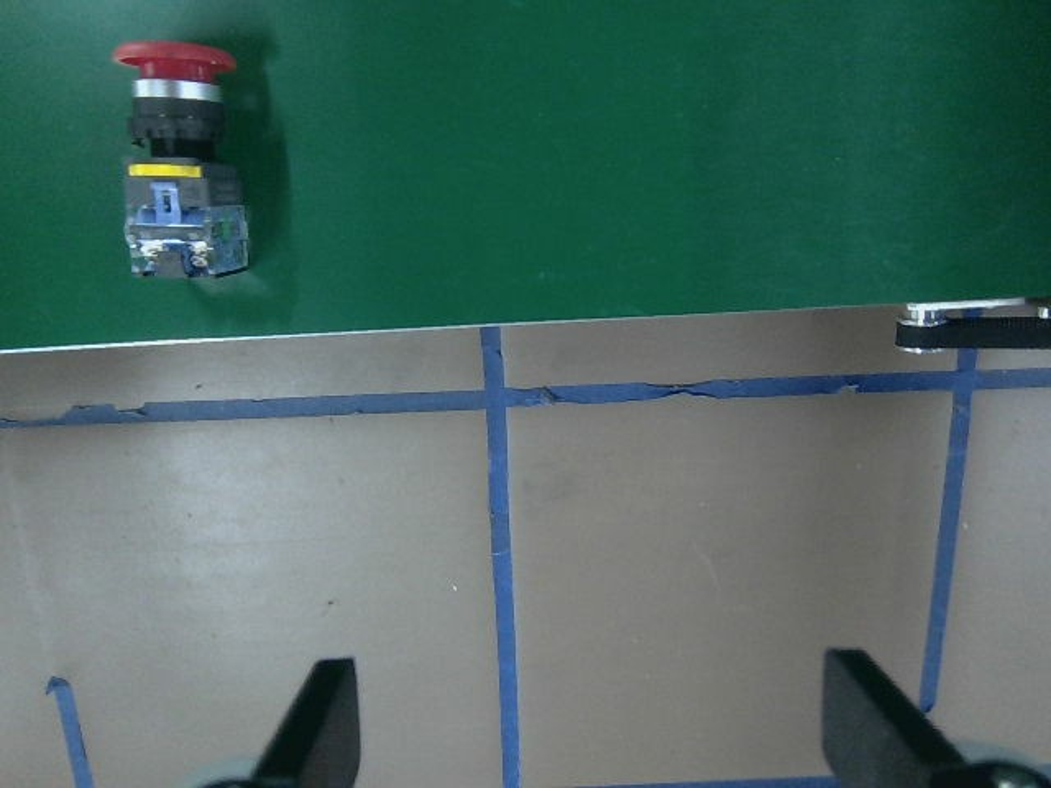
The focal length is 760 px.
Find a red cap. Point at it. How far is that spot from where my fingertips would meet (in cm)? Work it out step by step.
Where the fingertips would meet: at (586, 674), depth ≈ 16.0 cm
Red cap: at (158, 58), depth ≈ 25.8 cm
Ahead = object depth - fingertip depth = 25.8 - 16.0 = 9.8 cm
Right of the fingertips ≈ -14.0 cm
Down from the fingertips ≈ -17.3 cm
Straight-line distance = sqrt(ahead^2 + right^2 + down^2) = sqrt(9.8^2 + (-14.0)^2 + (-17.3)^2) = 24.3 cm
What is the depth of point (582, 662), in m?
0.418
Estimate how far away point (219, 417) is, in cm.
38.0
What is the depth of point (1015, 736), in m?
0.436
